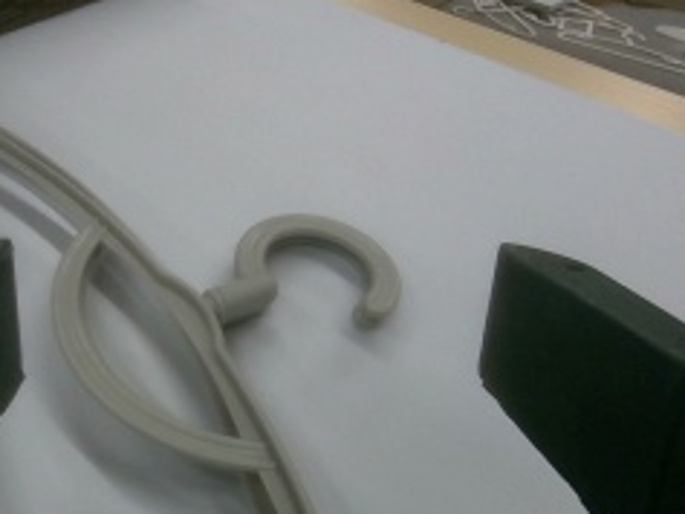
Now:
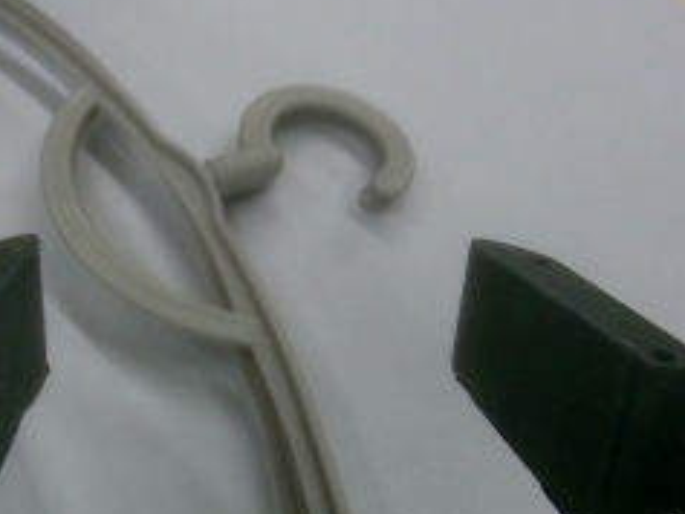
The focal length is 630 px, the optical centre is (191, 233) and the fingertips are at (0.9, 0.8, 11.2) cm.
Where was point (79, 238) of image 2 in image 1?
[88, 370]
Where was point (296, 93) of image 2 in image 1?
[285, 222]
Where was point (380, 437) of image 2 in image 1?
out of view
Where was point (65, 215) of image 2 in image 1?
[74, 348]
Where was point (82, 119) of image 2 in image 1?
[88, 256]
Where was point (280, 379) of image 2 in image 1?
[287, 501]
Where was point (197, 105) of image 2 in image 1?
[195, 238]
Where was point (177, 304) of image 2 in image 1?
[185, 432]
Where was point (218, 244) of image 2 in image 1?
[220, 370]
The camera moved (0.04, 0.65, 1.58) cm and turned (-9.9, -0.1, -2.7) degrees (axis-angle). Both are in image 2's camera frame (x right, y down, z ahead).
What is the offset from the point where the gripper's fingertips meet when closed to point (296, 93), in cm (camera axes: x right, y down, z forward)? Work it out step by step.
In image 1: (285, 222)
Lens distortion: small
With the camera's turn undone = (285, 222) rotated by (9.9, 0.1, 2.7) degrees = (291, 116)
Parallax in y = 116 - 93 = 23 px
Pixels from centre = 116 - 233 = -117 px
Depth = (focal length * move down - pixels from centre * move ahead) / parallax = (630 * 0.65 - (-117) * 1.58) / 23 = (409.5 - (-184.86)) / 23 = 594.36 / 23 = 25.8 cm
Right of the camera = (x - centre x) * depth / focal length = (296 - 191) * 25.8 / 630 = 4.3 cm
Down from the camera = (y - centre y) * depth / focal length = (93 - 233) * 25.8 / 630 = -5.7 cm
From the fingertips = (right, down, depth) - fingertips = (4.3, -5.7, 25.8) - (0.9, 0.8, 11.2) = (3.4, -6.5, 14.6) cm
Between the fingers? no
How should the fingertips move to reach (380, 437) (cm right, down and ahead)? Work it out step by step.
In image 1: out of view, so can't triangulate
Depth by eye ≈ 17.5 cm
Right of the camera = (x - centre x) * depth / focal length = (380 - 191) * 17.5 / 630 = 5.2 cm
Down from the camera = (y - centre y) * depth / focal length = (437 - 233) * 17.5 / 630 = 5.7 cm
From the fingertips = (right, down, depth) - fingertips = (5.2, 5.7, 17.5) - (0.9, 0.8, 11.2) = (4.3, 4.9, 6.3) cm
Between the fingers? no
